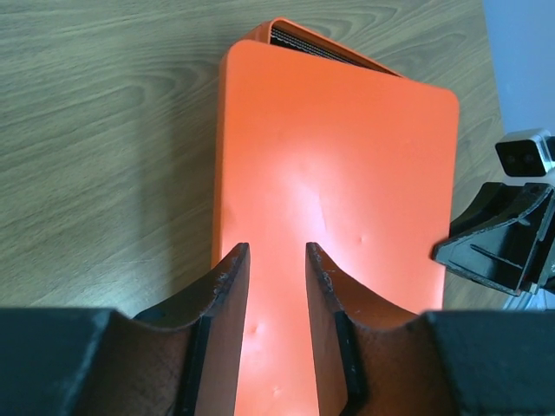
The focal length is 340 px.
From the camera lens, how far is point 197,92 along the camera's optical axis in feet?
0.84

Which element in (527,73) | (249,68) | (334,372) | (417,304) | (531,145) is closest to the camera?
(334,372)

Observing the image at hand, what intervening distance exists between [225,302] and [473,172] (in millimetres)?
549

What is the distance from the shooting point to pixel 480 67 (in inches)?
21.40

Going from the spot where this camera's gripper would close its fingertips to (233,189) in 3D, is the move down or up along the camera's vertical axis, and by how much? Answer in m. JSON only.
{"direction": "up", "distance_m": 0.028}

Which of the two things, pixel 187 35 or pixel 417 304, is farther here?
pixel 417 304

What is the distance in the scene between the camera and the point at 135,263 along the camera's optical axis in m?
0.23

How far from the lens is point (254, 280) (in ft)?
0.70

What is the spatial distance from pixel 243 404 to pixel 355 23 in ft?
1.21

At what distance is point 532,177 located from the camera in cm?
32.9

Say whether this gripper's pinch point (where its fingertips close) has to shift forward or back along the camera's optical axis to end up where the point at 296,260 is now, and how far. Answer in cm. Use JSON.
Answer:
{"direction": "forward", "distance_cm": 7.8}

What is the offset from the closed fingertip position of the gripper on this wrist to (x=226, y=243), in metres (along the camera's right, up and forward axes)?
(-0.029, -0.005, 0.057)

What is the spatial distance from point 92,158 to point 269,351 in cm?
16.9

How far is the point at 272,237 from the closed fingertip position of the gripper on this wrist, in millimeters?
71

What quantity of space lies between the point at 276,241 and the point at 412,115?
0.479ft

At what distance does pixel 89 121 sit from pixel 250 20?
156 mm

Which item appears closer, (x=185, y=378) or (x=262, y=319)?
(x=185, y=378)

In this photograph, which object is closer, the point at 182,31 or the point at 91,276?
the point at 91,276

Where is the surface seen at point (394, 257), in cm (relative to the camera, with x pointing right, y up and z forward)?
(9.0, -4.0, 26.1)

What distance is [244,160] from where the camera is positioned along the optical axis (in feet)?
0.70

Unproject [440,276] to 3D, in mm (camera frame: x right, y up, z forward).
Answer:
(136, -59, 280)

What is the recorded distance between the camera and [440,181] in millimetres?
274

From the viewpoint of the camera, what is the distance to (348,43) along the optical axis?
1.168 feet

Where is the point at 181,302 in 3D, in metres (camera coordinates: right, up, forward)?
(-0.024, -0.024, 0.085)

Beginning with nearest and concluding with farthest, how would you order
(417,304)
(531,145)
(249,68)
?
(249,68), (417,304), (531,145)

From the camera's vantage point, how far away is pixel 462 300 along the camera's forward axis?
20.48 inches

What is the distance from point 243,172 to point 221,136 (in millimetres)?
26
